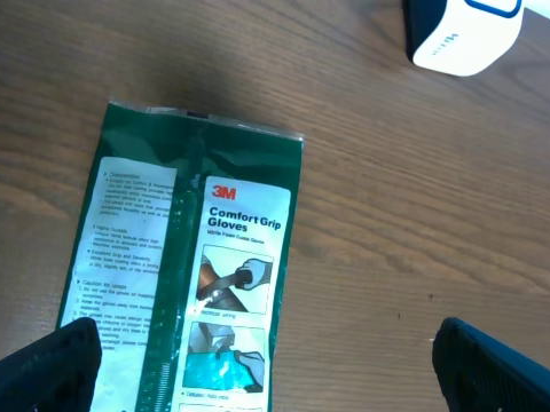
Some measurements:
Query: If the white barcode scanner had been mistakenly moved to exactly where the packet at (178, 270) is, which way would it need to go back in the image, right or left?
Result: Right.
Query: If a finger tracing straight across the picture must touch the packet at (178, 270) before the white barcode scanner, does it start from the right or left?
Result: Left.
